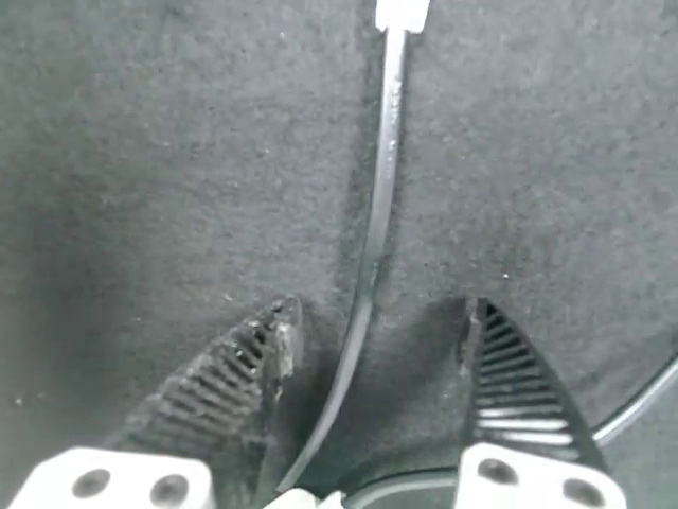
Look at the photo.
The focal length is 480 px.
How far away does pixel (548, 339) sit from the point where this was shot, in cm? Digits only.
13.7
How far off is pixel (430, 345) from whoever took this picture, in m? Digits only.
0.135
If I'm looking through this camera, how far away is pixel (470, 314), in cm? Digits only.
11.8
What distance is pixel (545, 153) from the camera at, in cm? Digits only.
11.8
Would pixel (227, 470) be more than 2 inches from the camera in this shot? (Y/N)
Y
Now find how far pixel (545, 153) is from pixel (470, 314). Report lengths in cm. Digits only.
4.3
